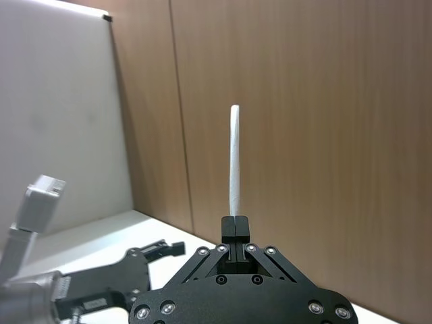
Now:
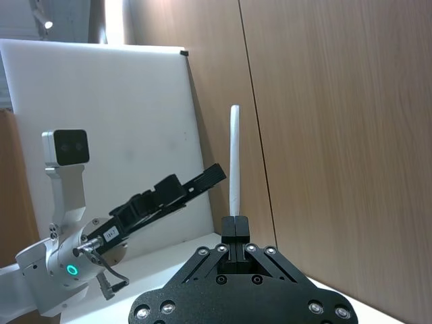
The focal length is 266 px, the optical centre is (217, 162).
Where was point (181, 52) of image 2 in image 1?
[105, 17]
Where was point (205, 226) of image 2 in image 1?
[124, 203]
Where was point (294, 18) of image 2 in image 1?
[218, 0]
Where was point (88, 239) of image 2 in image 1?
moved
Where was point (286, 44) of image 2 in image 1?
[209, 25]
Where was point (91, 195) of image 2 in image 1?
out of view
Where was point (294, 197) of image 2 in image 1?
[210, 174]
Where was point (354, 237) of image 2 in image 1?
[257, 210]
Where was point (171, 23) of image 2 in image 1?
out of view
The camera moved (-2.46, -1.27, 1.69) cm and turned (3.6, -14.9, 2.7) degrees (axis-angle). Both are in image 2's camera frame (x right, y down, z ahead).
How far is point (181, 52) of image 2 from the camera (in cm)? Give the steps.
In image 1: (105, 17)
Lens distortion: small
Without the rotation = (105, 17) rotated by (-3.6, 14.9, -2.7) degrees = (176, 51)
Shift in x = 176 - 181 = -5 px, too small to triangulate
Depth by eye ≈ 93.0 cm
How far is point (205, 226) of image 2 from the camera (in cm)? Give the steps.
In image 1: (124, 203)
Lens distortion: small
Without the rotation = (124, 203) rotated by (-3.6, 14.9, -2.7) degrees = (198, 220)
Shift in x = 198 - 205 = -7 px, too small to triangulate
Depth by eye ≈ 96.6 cm
